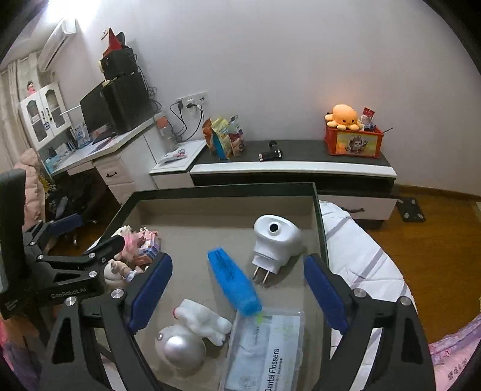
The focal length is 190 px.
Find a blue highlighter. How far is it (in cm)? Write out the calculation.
Position in the image: (234, 282)
Edges: (221, 290), (245, 274)
Span in the image = sqrt((245 - 221)^2 + (290 - 274)^2) = 29 px
Actual span ≈ 2.9 cm
Depth = focal length * actual span / span in the image = 190 * 2.9 / 29 = 19.0 cm
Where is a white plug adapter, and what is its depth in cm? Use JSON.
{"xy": [275, 244], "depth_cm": 17.1}
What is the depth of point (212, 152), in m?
1.130
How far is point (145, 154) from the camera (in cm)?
106.3
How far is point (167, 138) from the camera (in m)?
1.193
